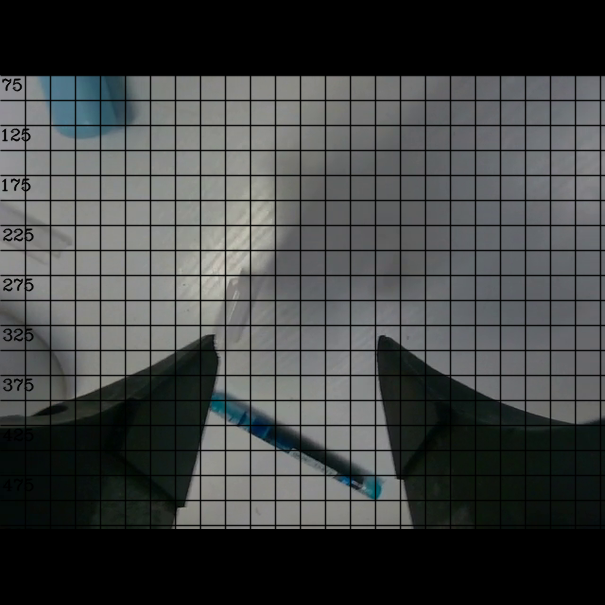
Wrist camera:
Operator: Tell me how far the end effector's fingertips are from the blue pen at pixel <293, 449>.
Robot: 87 millimetres.
